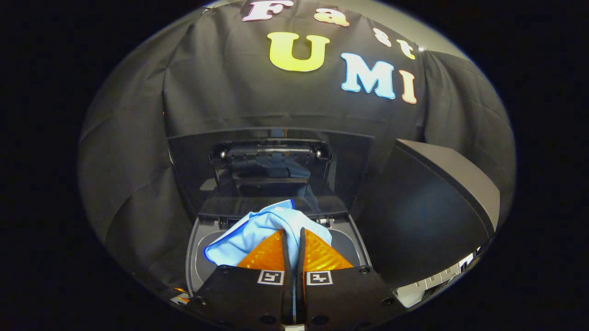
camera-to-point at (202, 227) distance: 27 centimetres.
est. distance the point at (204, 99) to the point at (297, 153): 55 centimetres.
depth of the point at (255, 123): 62 centimetres.
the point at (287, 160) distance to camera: 24 centimetres.
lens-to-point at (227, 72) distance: 45 centimetres.
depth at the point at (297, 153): 23 centimetres.
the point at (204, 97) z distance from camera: 47 centimetres.
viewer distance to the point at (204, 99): 47 centimetres.
